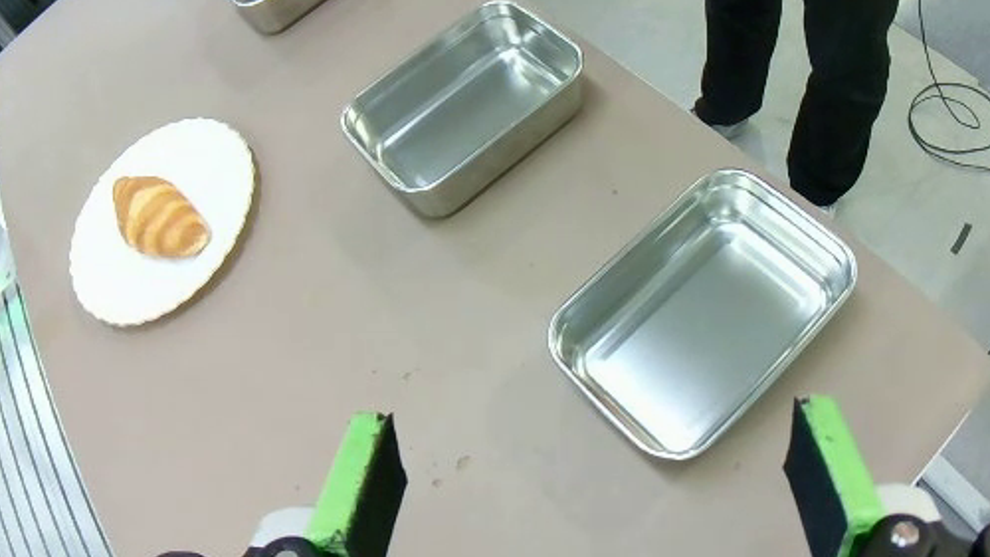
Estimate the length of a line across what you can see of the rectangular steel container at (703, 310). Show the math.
Physical size ≈ 18.5 cm
Edge pixels: (601, 411), (801, 211)
Size in the image = √((801 - 601)² + (411 - 211)²) = 283 px
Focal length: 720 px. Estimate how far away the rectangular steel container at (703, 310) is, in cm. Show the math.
Depth = focal length × physical size / size in the image = 720 × 18.5 / 283 = 47.1 cm
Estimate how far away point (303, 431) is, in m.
0.485
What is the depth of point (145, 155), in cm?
64.9
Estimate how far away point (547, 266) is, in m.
0.521
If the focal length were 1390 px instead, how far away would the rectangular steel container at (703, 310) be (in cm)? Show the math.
Depth = focal length × physical size / size in the image = 1390 × 18.5 / 283 = 90.9 cm
